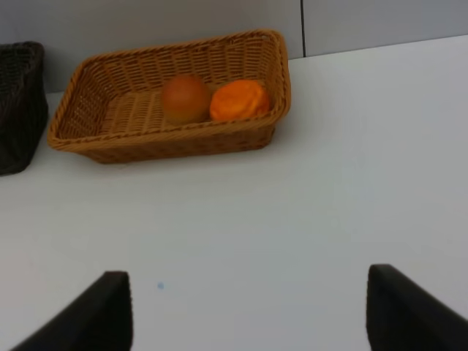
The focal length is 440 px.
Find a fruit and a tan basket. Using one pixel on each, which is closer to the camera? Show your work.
Fruit: pixel (243, 99), depth ≈ 51.4 cm
Tan basket: pixel (107, 120), depth ≈ 62.5 cm
Depths: 51.4 < 62.5
Closer to the camera: fruit
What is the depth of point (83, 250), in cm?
47.9
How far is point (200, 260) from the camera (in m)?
0.45
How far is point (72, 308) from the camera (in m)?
0.10
